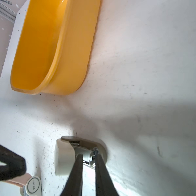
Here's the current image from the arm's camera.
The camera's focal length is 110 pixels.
With 40 mm more along my pointing direction, would I still be short of the staples seen at (86,157)?
=> Nope
With 20 mm more along my pointing direction, would I still be short of the cream mini stapler seen at (64,157)?
=> Nope
How far apart sideways are the gripper tips and the cream mini stapler seen at (64,157), and in what direction?
=> 23 mm left
